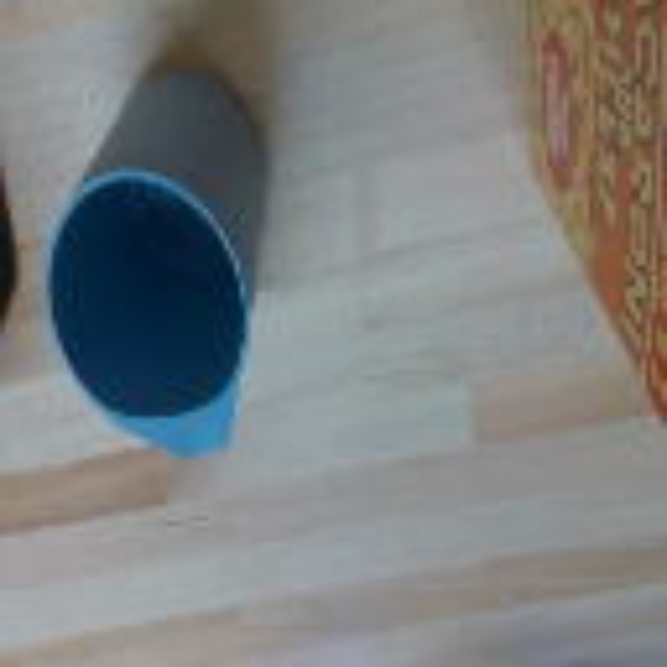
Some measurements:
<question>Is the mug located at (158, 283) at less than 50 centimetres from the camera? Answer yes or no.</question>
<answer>yes</answer>
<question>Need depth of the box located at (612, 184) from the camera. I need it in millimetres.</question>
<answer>About 203 millimetres.</answer>
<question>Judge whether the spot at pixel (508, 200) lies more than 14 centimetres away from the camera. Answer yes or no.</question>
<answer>yes</answer>
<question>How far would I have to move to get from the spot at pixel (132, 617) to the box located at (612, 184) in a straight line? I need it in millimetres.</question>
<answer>Looks like 338 millimetres.</answer>
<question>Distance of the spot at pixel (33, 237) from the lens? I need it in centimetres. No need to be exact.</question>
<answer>That's 31 centimetres.</answer>
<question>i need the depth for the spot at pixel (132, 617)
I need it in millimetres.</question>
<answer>It's about 405 millimetres away.</answer>
